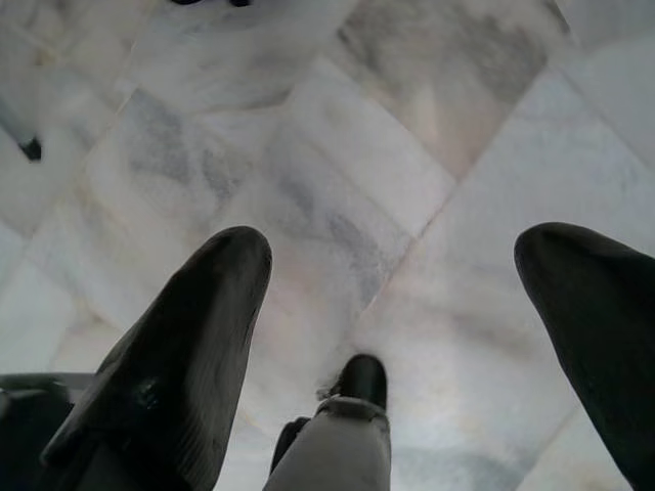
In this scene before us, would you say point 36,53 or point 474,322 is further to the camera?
point 36,53

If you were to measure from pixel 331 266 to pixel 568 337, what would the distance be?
1.856 feet

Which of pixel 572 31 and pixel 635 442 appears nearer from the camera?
pixel 635 442

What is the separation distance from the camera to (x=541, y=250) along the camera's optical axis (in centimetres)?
9.0

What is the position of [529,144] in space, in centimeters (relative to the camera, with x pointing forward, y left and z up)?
(62.0, -30.8, 14.4)

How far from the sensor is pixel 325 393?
2.060 ft

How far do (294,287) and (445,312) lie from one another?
0.769 feet

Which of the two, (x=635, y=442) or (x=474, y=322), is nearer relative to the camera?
(x=635, y=442)

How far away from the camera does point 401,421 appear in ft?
2.01

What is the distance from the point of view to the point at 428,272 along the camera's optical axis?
0.62m

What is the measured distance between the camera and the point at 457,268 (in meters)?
0.62

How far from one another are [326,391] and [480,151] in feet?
1.43

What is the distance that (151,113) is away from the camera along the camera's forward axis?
714 mm

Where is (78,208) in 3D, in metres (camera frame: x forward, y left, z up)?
(0.712, 0.432, 0.055)

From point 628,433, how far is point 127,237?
738 millimetres

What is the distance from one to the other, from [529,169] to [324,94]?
340 mm

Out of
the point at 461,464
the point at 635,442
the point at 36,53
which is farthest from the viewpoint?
the point at 36,53

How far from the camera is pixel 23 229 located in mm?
722

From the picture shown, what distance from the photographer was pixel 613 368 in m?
0.07

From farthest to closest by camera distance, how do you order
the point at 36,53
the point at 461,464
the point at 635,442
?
the point at 36,53 → the point at 461,464 → the point at 635,442

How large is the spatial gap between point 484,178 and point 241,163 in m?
0.39

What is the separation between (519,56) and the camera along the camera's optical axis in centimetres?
63.2

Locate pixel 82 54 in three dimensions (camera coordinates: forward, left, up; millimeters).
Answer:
(773, 461, 349)
